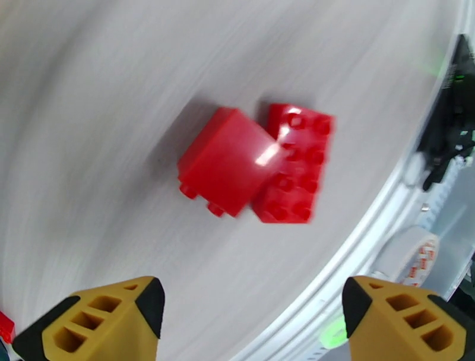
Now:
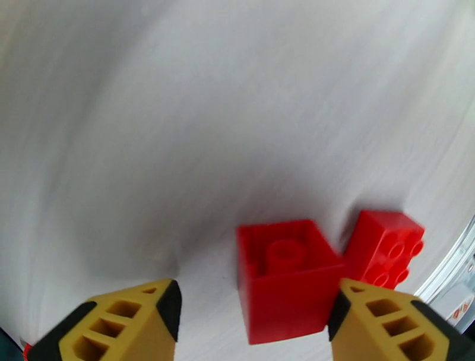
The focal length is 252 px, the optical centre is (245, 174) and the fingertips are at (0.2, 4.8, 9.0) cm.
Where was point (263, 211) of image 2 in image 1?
[186, 97]
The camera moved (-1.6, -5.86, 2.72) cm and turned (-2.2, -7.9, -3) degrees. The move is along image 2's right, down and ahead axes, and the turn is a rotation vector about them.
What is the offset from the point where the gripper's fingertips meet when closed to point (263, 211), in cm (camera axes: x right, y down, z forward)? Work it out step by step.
Same point in image 1: (186, 97)
Lens distortion: small
Without the rotation = (186, 97) rotated by (2.2, 7.9, 3) degrees = (225, 86)
Shift in y = 86 - 211 = -125 px
Pixels from centre = 86 - 174 = -88 px
Depth = (focal length * move down - pixels from centre * move ahead) / shift = (252 * (-5.86) - (-88) * 2.72) / (-125) = (-1476.72 - (-239.36)) / (-125) = -1237.36 / (-125) = 9.9 cm
Right of the camera = (x - centre x) * depth / focal length = (263 - 245) * 9.9 / 252 = 0.7 cm
Down from the camera = (y - centre y) * depth / focal length = (211 - 174) * 9.9 / 252 = 1.5 cm
From the fingertips = (right, down, depth) - fingertips = (0.7, 1.5, 9.9) - (0.2, 4.8, 9.0) = (0.5, -3.3, 0.9) cm
If I closed now, would that point be between the fingertips? no
